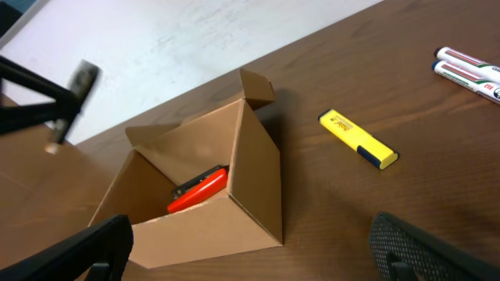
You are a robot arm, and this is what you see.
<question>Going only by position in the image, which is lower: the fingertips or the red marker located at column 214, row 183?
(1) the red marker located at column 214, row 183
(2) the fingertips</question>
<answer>2</answer>
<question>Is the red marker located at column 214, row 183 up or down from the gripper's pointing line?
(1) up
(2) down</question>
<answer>2</answer>
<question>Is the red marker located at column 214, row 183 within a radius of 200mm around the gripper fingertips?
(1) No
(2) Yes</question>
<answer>1</answer>
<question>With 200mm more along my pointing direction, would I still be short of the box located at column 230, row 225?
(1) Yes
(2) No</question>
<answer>2</answer>
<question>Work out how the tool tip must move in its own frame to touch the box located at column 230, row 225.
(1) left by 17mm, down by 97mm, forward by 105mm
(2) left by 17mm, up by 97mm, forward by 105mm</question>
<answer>1</answer>
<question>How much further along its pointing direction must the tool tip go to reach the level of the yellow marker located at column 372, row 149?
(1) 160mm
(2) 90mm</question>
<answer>1</answer>
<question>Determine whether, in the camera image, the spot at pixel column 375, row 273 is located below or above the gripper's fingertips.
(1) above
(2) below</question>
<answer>2</answer>
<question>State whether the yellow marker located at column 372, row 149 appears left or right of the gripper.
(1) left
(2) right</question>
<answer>2</answer>
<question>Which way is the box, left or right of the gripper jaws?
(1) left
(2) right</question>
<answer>1</answer>
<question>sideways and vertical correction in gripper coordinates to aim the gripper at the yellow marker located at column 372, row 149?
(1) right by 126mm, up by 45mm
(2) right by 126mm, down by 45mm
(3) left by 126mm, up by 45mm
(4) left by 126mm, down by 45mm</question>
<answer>2</answer>
